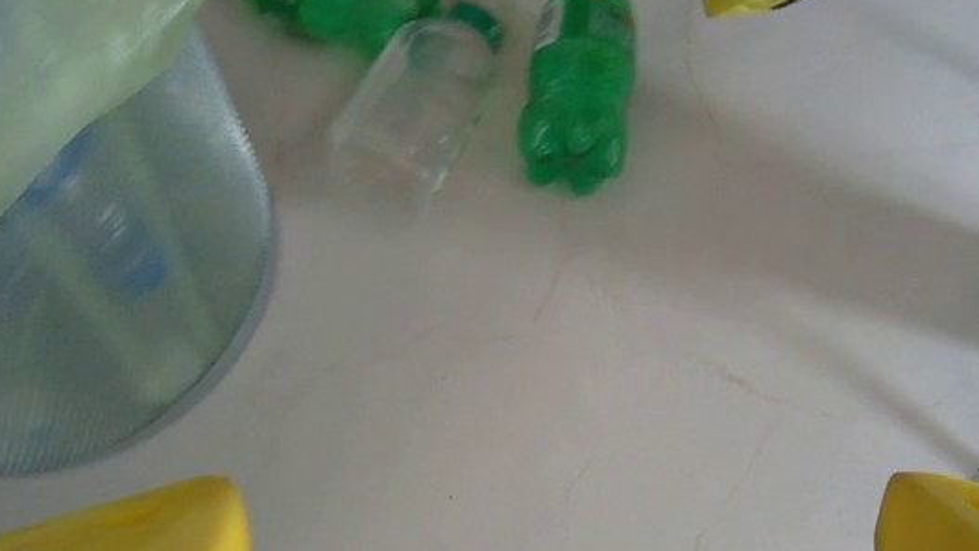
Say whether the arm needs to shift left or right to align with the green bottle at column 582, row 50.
Easy: right.
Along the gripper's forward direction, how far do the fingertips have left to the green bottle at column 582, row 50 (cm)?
Close to 32.5 cm.
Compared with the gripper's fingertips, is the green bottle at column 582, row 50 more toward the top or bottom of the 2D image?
The green bottle at column 582, row 50 is closer to the top edge than the gripper's fingertips.
